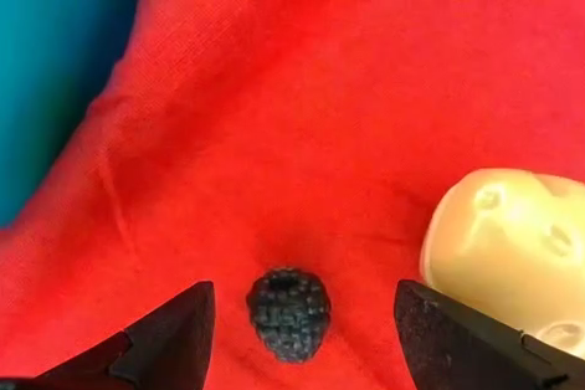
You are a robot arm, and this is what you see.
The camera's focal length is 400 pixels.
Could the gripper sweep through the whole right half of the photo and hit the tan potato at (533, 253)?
yes
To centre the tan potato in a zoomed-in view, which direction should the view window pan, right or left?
right
